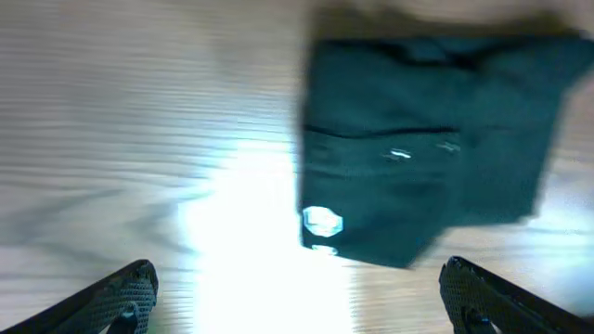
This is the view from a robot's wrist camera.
How far back from the lens is the clothes at 422,139? Answer in cm. No need to be exact. Write numbers in words.
Twenty centimetres.
How far back from the lens is the logo at 323,221? Answer in cm. No need to be exact. Write numbers in words.
Twenty-two centimetres.
How wide is the logo at 323,221, for grasping purposes? Answer in cm. No need to be exact. Write numbers in words.
Three centimetres.
How far does the clothes at 422,139 sit from the logo at 323,221? Answer in cm. No need to be exact. Write numbers in words.
Nine centimetres.
